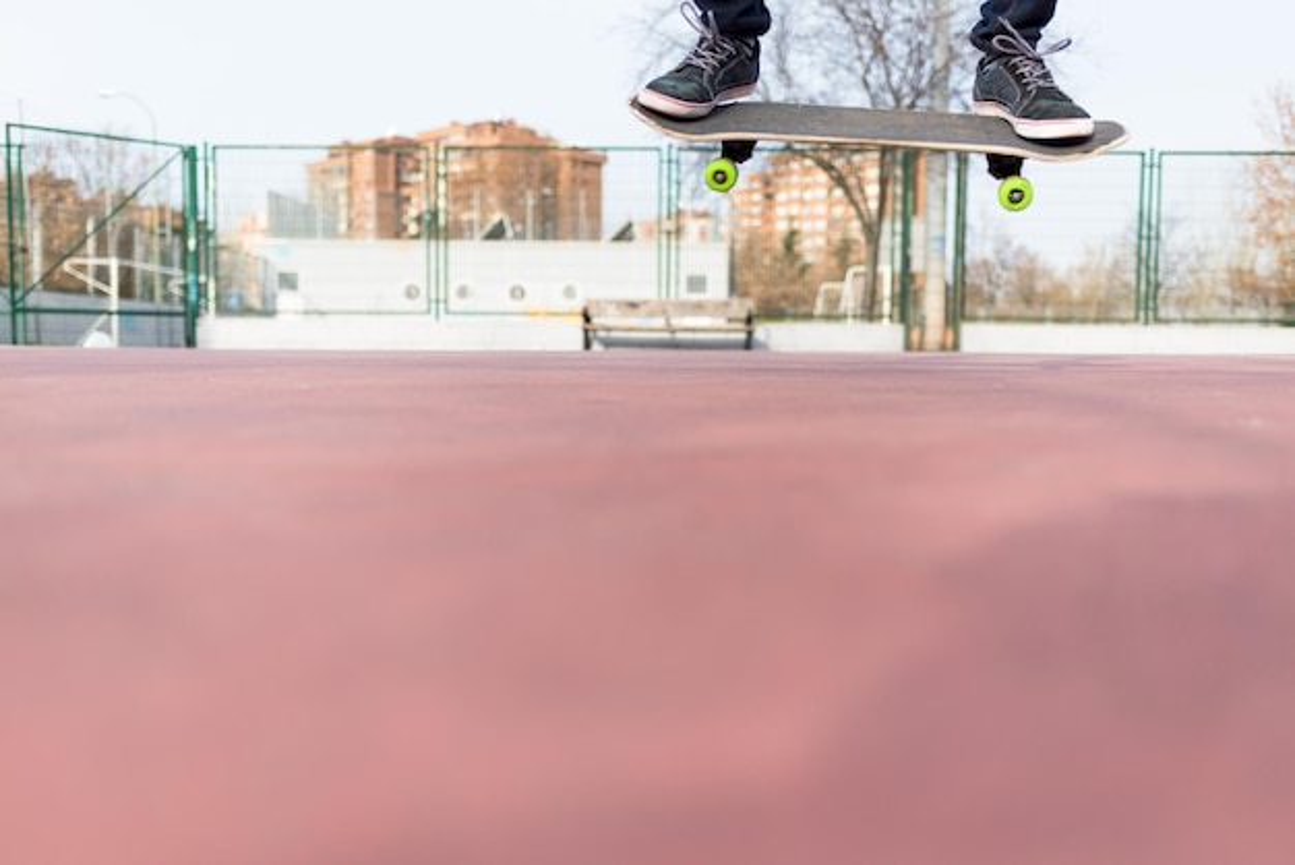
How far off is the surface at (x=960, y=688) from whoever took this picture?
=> 155.5 centimeters
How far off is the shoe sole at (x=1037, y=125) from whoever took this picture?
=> 269.4 centimeters
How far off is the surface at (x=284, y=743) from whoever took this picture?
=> 154.8 centimeters
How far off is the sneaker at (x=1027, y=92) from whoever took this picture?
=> 269.6 centimeters
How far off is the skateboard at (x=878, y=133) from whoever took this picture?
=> 282.0 centimeters
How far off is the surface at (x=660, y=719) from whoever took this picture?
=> 155.0 centimeters
